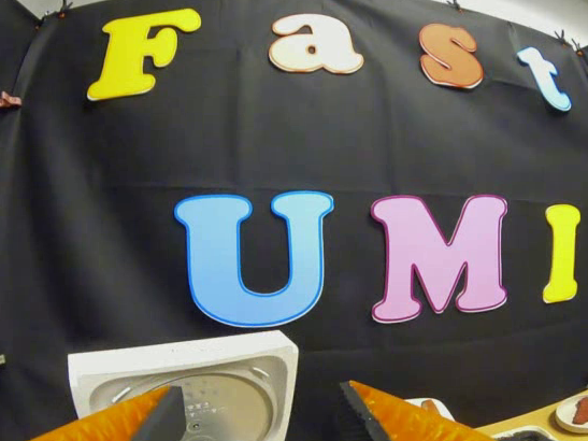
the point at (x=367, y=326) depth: 26.8 inches
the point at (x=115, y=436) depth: 3.3 inches
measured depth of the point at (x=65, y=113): 27.1 inches
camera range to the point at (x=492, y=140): 29.9 inches
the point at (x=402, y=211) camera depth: 28.3 inches
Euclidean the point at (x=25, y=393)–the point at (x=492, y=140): 54.4 inches
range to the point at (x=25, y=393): 21.4 inches
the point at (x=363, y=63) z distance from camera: 30.4 inches
